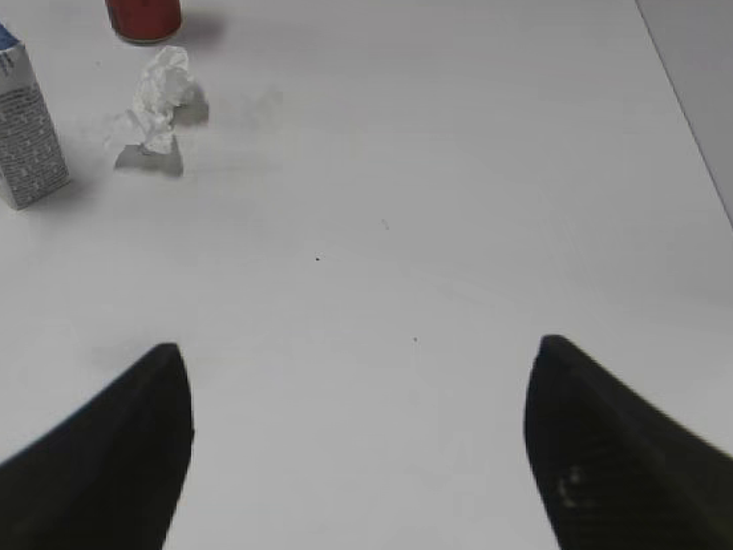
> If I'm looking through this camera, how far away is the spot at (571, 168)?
about 47.0 centimetres
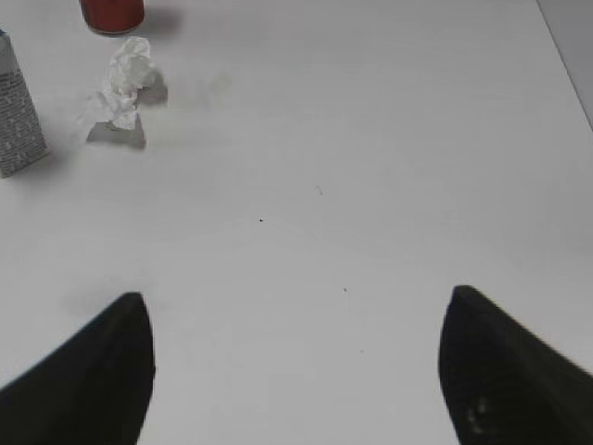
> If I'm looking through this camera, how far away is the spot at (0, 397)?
about 8.1 centimetres
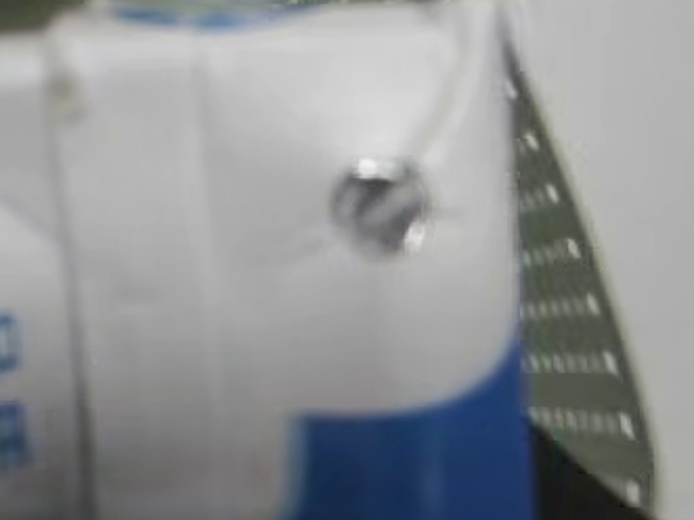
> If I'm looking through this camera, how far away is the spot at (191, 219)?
about 6.8 centimetres
